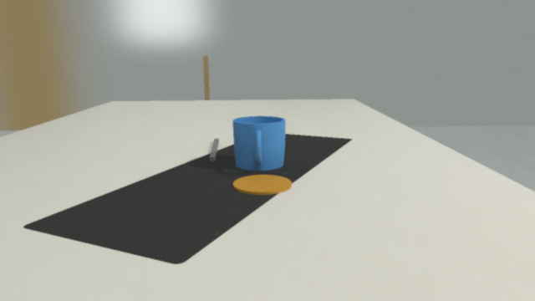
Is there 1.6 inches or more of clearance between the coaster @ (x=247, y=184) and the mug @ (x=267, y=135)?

no

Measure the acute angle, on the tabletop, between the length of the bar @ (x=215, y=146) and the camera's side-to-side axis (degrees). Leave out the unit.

86

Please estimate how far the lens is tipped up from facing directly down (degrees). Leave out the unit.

77

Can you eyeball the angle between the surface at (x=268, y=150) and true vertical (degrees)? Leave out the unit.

3

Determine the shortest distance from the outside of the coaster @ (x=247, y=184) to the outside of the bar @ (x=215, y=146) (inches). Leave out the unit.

5.3

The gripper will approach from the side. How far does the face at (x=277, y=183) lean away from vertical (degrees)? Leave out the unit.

90

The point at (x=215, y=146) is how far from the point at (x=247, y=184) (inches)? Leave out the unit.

10.5

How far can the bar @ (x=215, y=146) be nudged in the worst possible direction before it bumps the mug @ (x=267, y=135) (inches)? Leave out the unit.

1.8

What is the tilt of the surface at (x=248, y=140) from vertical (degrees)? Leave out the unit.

2

